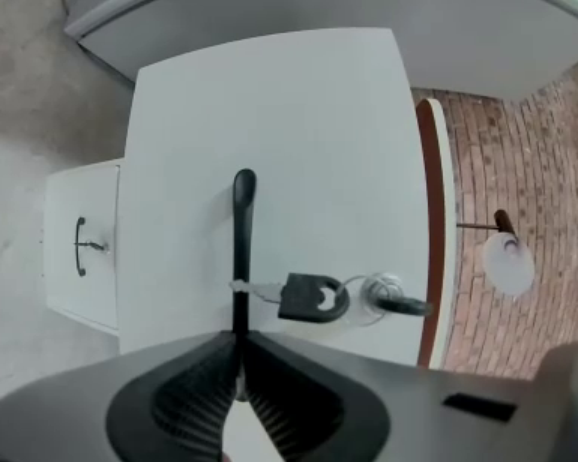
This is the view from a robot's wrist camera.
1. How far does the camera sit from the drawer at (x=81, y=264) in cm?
31.5 cm
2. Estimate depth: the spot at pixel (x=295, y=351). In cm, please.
8.7 cm
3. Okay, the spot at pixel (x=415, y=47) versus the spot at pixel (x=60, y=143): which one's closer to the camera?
the spot at pixel (x=60, y=143)
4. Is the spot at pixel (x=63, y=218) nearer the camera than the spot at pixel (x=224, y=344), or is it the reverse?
the spot at pixel (x=224, y=344)
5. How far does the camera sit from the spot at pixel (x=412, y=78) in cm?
65.8 cm
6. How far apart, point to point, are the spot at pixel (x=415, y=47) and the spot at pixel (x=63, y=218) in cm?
96.5 cm
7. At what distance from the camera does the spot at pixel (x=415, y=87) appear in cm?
76.7 cm
